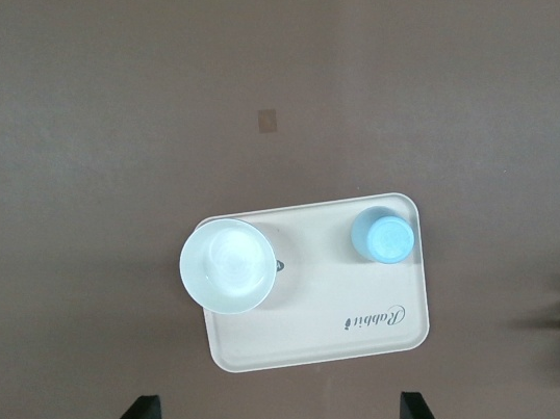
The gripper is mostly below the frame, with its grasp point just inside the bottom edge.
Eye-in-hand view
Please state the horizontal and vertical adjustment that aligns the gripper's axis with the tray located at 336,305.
right: 49 mm and down: 52 mm

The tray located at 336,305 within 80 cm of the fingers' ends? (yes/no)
yes

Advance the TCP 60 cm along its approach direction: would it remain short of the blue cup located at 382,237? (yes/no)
no

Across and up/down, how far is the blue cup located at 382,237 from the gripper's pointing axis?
right: 94 mm and up: 48 mm

